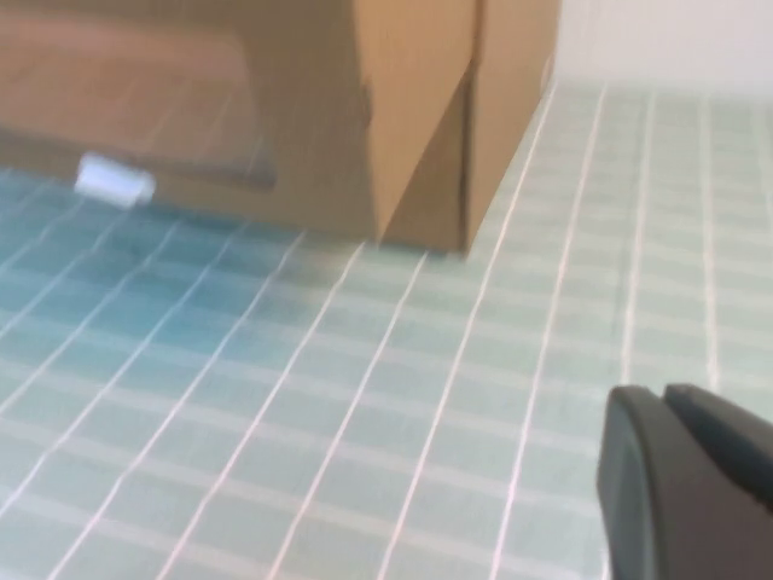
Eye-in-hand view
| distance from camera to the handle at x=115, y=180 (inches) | 13 |
